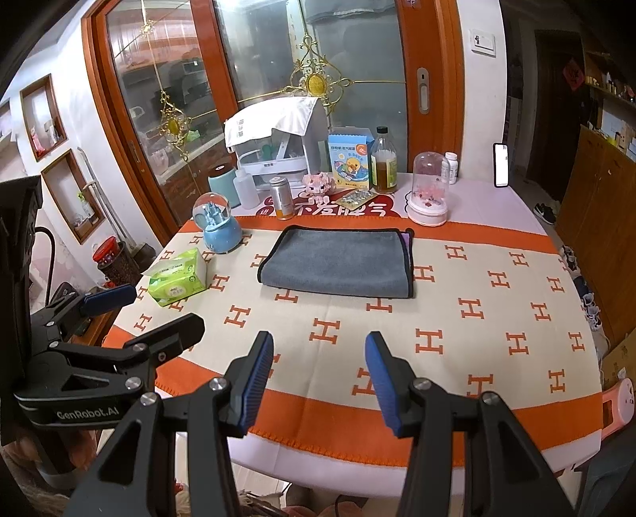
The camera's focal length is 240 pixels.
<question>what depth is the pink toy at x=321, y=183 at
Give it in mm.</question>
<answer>649 mm</answer>
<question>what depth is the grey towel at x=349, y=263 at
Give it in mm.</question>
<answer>485 mm</answer>
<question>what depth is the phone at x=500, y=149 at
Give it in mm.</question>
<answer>576 mm</answer>
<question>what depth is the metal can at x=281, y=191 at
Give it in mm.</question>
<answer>593 mm</answer>
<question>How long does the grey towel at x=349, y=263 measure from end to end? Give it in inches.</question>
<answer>11.9 in</answer>
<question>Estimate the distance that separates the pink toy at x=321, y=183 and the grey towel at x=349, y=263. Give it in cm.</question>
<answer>28.7 cm</answer>
